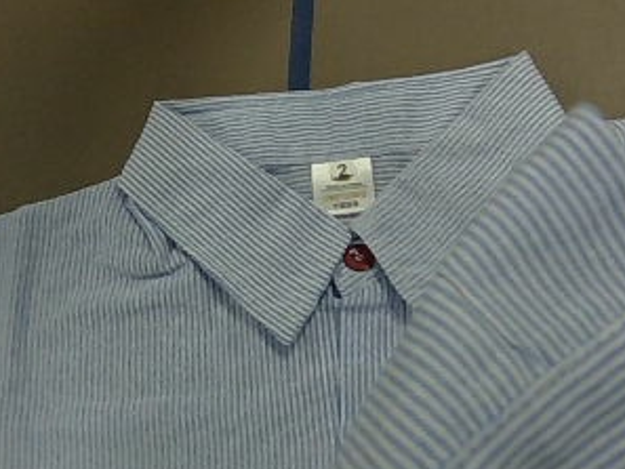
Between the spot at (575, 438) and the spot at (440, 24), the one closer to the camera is the spot at (575, 438).
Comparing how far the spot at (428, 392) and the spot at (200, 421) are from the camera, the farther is the spot at (200, 421).
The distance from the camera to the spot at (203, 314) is 15.6 inches.
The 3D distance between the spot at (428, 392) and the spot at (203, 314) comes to 9.6 inches.
